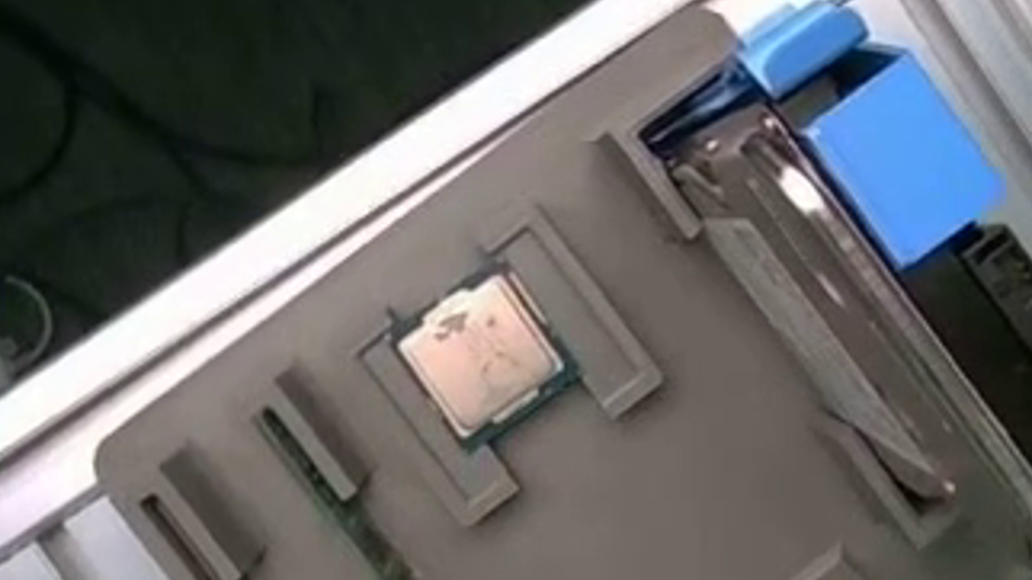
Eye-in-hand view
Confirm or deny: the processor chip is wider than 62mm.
No.
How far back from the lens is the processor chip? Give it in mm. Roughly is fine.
326mm.
